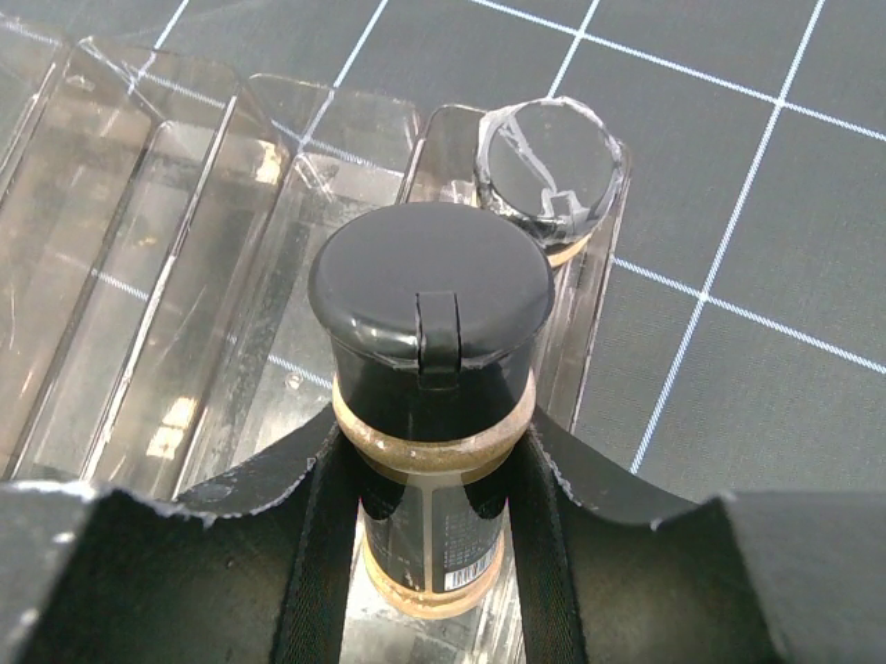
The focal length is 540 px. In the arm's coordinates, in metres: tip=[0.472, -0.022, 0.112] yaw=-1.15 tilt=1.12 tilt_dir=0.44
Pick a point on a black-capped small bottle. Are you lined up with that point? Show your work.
Black-capped small bottle: at (432, 293)
Spot straight below the gripper: (434, 396)
Gap right in the picture ≈ 0.004 m
Gap up in the picture ≈ 0.008 m
Picture right, in the arm's axes = (cos(yaw), sin(yaw)) = (cos(-1.15), sin(-1.15)) = (0.408, -0.913)
Picture up, in the arm's axes = (-sin(yaw), cos(yaw)) = (0.913, 0.408)
Move = gap right × picture right + gap up × picture up = 0.004 × (0.408, -0.913) + 0.008 × (0.913, 0.408) = (0.009, 0.000) m
Target = tip + move = (0.472, -0.022) + (0.009, 0.000) = (0.481, -0.022) m
Distance to move = √(0.009² + 0.000²) = 0.009 m
Lined up (within 0.02 m)? 0.009 < 0.02, so yes
